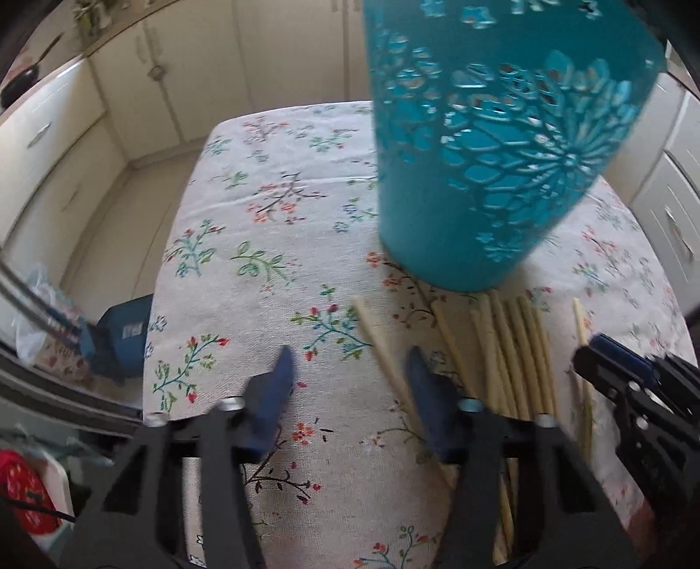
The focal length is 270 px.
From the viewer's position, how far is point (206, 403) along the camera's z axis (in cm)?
11.0

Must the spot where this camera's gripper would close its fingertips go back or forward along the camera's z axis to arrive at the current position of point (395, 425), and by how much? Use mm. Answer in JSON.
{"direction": "back", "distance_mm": 22}

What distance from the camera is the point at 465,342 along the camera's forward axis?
5.08 inches

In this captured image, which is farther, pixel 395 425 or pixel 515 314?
pixel 515 314

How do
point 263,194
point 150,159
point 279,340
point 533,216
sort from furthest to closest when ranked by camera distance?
point 150,159 > point 263,194 > point 279,340 > point 533,216

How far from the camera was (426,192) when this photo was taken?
99mm

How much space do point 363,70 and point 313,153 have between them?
2.762 ft

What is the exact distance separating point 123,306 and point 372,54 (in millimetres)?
859

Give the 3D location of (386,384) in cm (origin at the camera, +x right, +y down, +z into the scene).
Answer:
(1.7, 4.7, 11.9)

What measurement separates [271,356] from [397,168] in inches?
4.09

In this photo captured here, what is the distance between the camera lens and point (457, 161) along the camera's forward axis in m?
0.08

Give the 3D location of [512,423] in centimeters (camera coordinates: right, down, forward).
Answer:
(5.2, 4.4, 6.5)

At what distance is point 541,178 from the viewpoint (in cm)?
6.6

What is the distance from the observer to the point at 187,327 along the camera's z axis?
13.0 cm

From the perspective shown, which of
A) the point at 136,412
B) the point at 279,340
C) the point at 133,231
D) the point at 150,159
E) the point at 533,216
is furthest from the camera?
the point at 150,159

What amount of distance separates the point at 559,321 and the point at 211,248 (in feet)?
0.75

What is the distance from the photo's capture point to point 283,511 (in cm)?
8.5

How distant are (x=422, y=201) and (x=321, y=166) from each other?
124 millimetres

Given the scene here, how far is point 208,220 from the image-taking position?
0.556ft

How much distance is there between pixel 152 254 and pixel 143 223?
20.1 centimetres

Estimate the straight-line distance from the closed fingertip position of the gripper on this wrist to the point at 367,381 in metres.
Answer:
0.02

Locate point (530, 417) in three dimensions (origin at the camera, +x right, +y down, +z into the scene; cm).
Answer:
(9.5, 6.9, 10.4)

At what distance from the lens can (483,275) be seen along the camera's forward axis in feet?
0.41

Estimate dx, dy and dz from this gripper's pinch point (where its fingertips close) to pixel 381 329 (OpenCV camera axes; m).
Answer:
(0.017, -0.012, 0.003)

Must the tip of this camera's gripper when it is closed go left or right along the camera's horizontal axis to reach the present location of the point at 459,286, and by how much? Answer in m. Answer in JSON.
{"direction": "right", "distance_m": 0.061}

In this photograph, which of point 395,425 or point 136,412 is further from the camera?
point 136,412

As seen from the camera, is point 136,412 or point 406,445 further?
point 136,412
